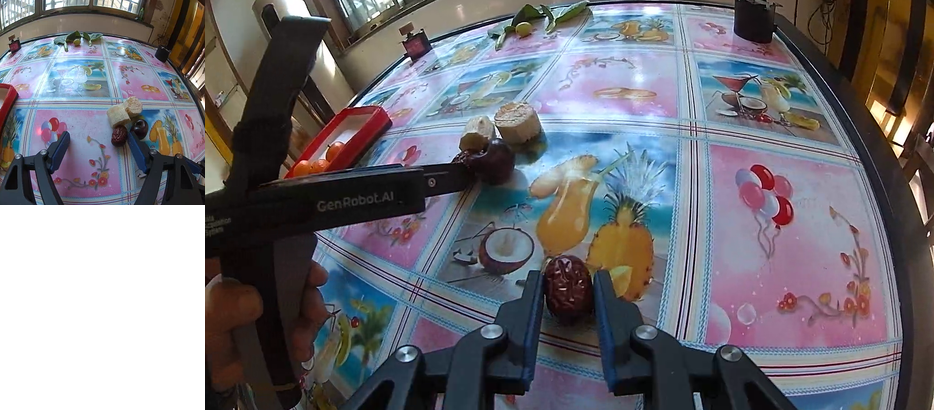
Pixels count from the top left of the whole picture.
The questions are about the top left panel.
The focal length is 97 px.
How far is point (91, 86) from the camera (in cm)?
16.7
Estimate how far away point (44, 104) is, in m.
0.136
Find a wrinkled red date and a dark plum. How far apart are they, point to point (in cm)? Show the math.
Wrinkled red date: pixel (119, 137), depth: about 10.9 cm
Dark plum: pixel (139, 128), depth: about 11.3 cm
Difference across the image: about 2.9 cm
Depth difference = 11.3 - 10.9 = 0.4 cm
Straight-line distance = sqrt(difference across the image^2 + depth difference^2) = sqrt(2.9^2 + 0.4^2) = 2.9 cm
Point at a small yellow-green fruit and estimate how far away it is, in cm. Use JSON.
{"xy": [77, 41], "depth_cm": 24.8}
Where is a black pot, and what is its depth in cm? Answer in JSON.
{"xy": [162, 54], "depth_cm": 27.0}
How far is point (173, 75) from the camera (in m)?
0.251
